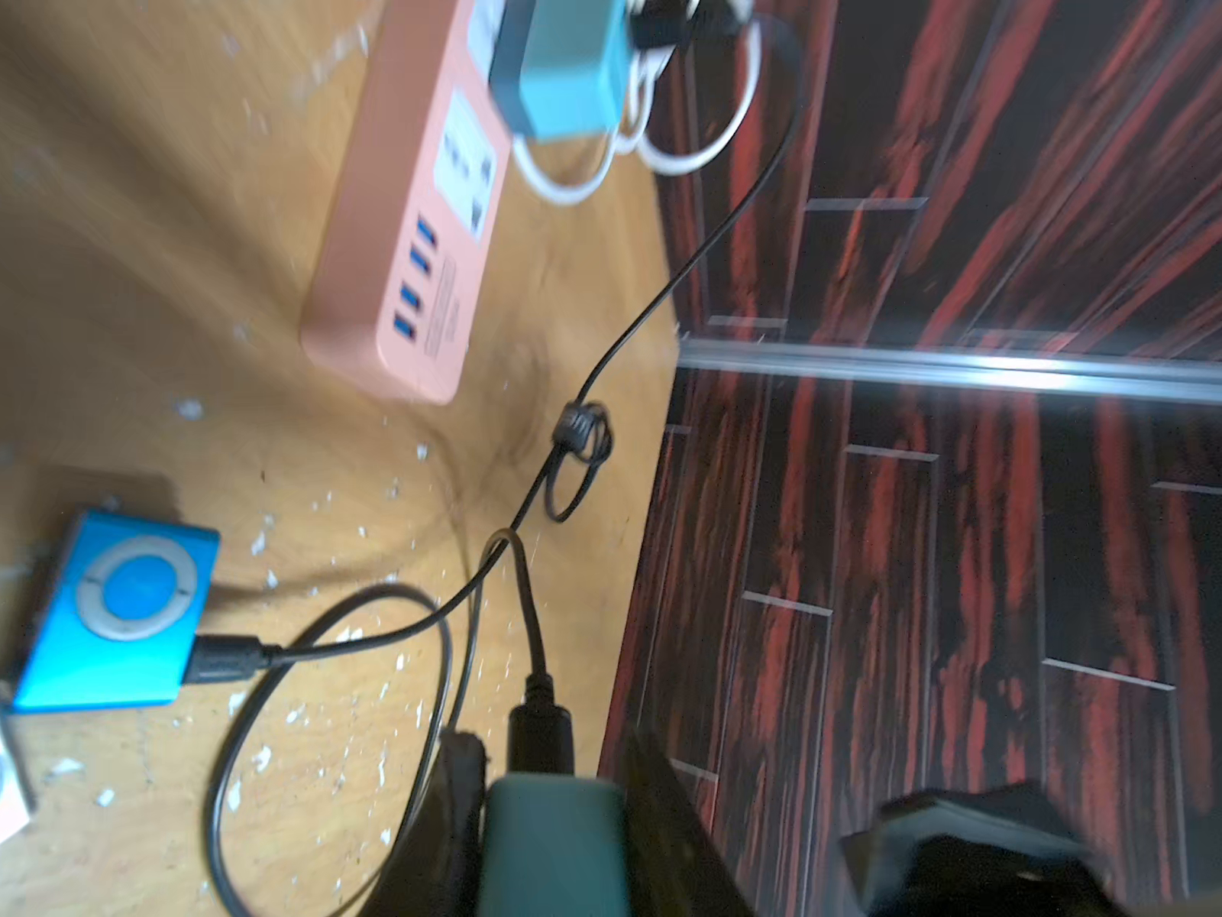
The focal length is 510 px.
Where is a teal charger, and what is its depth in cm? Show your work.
Pixel: (560, 65)
Edge pixels: (490, 70), (628, 70)
Apparent span = 628 − 490 = 138 px
Physical span ≈ 5.1 cm
Depth = focal length × physical span / apparent span = 510 × 5.1 / 138 = 18.8 cm
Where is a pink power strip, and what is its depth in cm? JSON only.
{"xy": [397, 281], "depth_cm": 16.1}
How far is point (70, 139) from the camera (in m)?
0.107
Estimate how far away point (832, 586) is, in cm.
69.3
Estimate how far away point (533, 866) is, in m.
0.071
